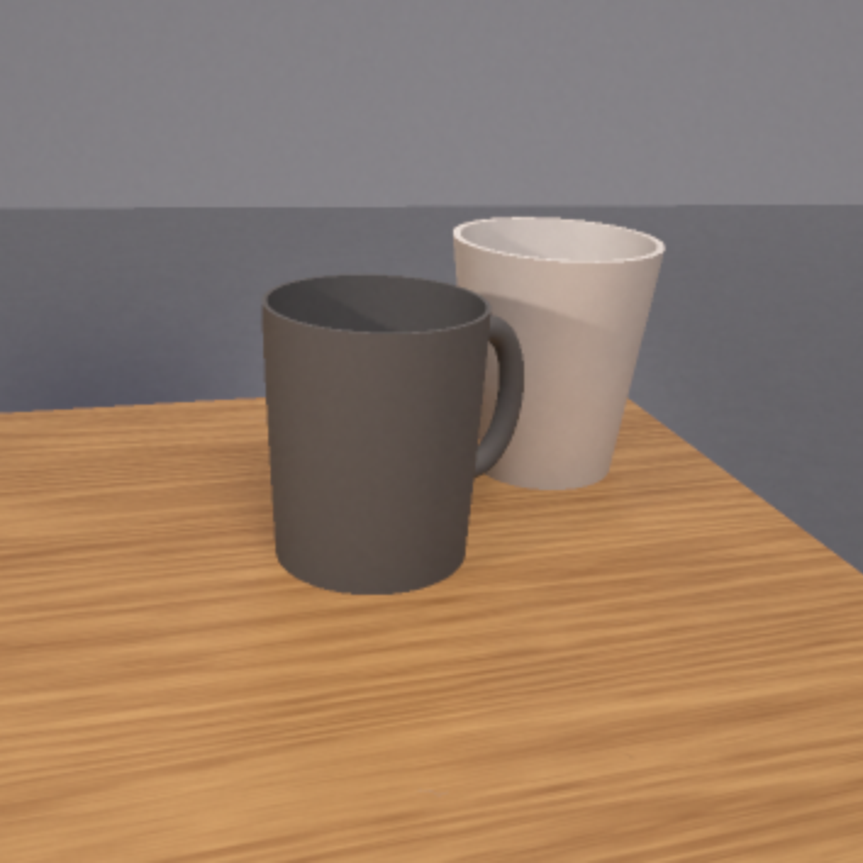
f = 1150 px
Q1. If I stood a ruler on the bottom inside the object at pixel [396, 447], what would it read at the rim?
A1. 8.7cm

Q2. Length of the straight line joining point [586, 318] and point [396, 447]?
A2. 11.4cm

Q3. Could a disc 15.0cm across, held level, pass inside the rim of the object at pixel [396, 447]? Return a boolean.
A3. false

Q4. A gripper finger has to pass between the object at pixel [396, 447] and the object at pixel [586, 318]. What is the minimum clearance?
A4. 1.1cm

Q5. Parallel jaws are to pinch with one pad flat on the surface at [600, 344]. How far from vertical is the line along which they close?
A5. 82 deg

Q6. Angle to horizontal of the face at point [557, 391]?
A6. 82 deg

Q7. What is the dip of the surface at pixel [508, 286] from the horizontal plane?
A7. 82 deg

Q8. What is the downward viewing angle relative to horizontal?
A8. 21 deg

